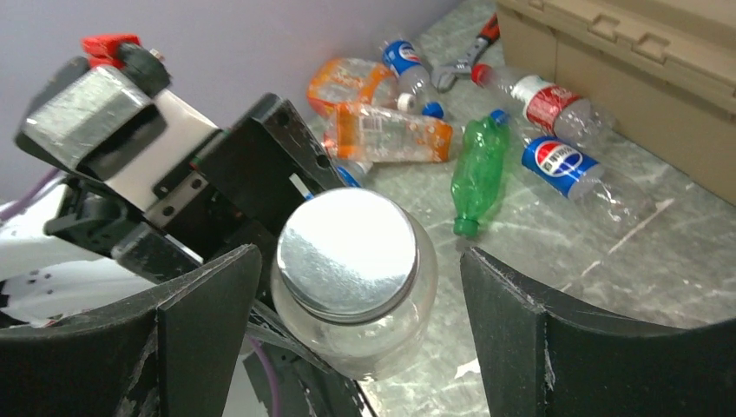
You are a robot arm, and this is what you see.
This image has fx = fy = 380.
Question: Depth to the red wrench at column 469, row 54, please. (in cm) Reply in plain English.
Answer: 63.7 cm, roughly.

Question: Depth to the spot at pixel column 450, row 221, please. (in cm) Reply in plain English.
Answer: 52.1 cm, roughly.

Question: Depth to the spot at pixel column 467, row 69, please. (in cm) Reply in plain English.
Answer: 61.9 cm, roughly.

